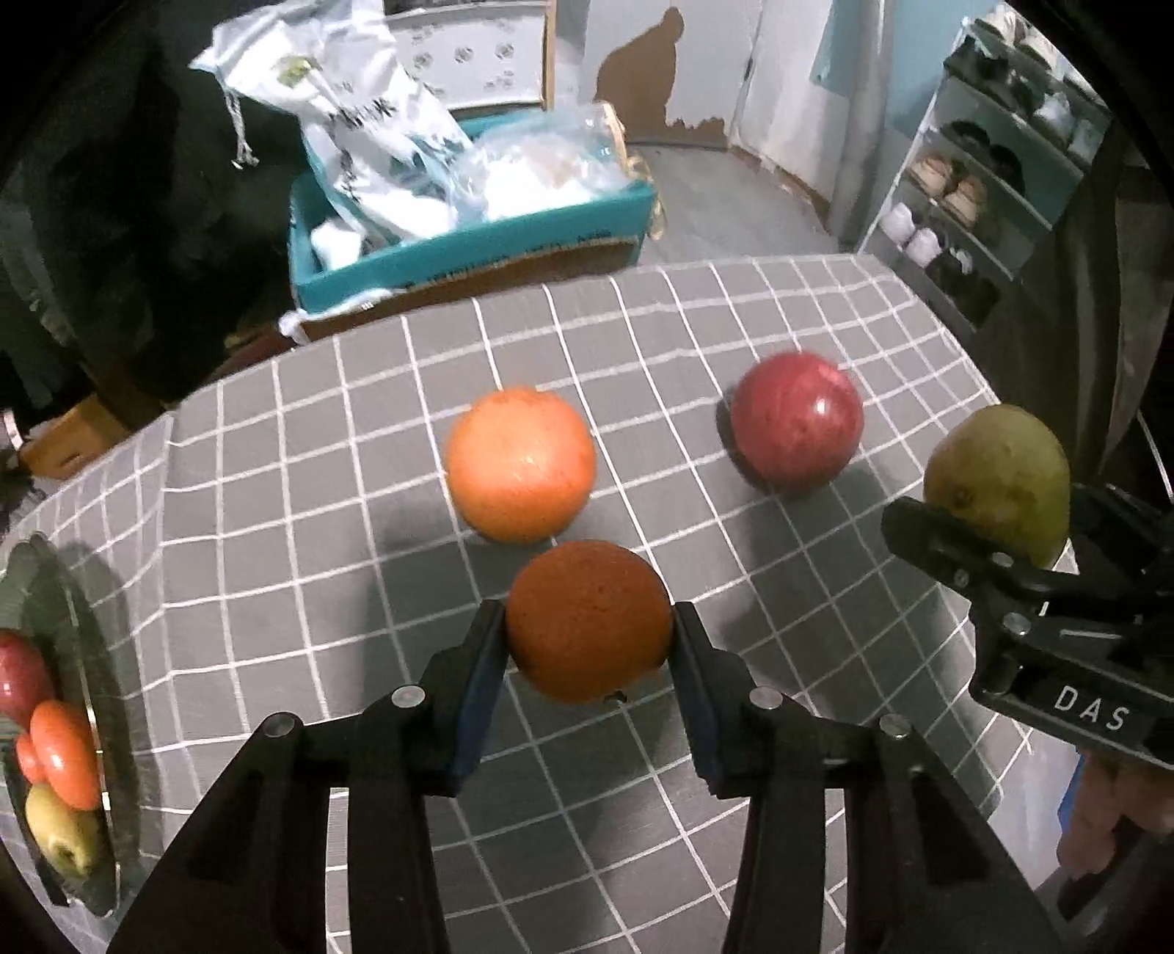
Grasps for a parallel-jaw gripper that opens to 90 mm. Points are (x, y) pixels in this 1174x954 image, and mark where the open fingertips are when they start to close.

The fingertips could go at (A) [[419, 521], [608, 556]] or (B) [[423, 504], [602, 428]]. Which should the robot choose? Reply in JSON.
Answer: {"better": "B", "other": "slips"}

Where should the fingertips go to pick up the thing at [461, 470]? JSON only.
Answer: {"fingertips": [[427, 463], [614, 485]]}

